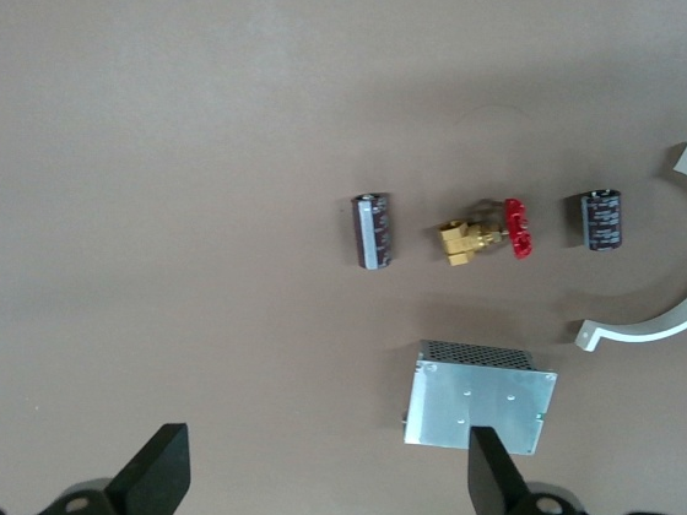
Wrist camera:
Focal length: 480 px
Question: If I'm looking through this camera, how far away is point <512, 178> in centimeters?
Answer: about 41.0 centimeters

Question: Point <474, 386> is how far from the camera in centimeters?
Answer: about 43.8 centimeters

Question: Along the viewing direction, how far away is point <513, 389> in centimeters?
Answer: about 43.6 centimeters

Question: For point <102, 25> and point <183, 446>, which is farther from the camera?
Answer: point <102, 25>

Question: Now find how far point <474, 386> is from point <512, 178>. (Unit: centimeters)
Answer: about 19.4 centimeters

Question: Point <653, 356> — depth in centimeters?
Answer: about 45.6 centimeters

Question: What's the camera's distance to point <322, 211> in centimeters?
Answer: about 43.3 centimeters

